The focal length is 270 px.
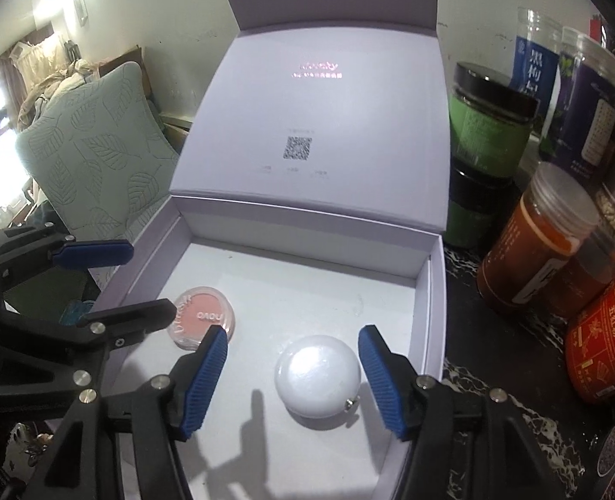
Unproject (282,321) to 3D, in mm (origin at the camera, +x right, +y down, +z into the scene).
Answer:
(-18, 54, 193)

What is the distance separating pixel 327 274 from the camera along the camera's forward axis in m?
0.216

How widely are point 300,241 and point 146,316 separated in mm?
131

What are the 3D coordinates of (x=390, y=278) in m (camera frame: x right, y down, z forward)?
(0.068, 0.023, 0.209)

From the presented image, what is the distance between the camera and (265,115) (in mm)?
199

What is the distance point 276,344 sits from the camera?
0.598 ft

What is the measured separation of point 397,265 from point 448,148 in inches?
3.93

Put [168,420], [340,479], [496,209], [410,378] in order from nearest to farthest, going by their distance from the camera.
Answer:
[168,420] < [410,378] < [340,479] < [496,209]

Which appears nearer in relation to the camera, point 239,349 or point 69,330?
point 69,330

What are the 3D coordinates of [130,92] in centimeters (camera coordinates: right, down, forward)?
(-51.3, -47.7, 54.9)

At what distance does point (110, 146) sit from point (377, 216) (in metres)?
0.759

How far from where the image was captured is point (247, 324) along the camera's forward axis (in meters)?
0.193

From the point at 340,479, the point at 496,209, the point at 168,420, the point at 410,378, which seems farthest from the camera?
the point at 496,209

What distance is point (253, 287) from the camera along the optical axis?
0.213m

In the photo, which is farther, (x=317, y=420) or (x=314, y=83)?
(x=314, y=83)

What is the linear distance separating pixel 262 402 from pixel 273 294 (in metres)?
0.085

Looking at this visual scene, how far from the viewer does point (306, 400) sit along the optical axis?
4.96 inches

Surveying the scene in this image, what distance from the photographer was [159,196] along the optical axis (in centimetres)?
69.1

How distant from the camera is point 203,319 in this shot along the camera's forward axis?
0.611 feet

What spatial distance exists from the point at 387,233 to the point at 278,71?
0.177 meters

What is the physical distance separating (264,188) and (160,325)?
0.392 ft

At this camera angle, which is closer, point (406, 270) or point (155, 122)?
point (406, 270)

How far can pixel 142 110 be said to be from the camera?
0.600 metres
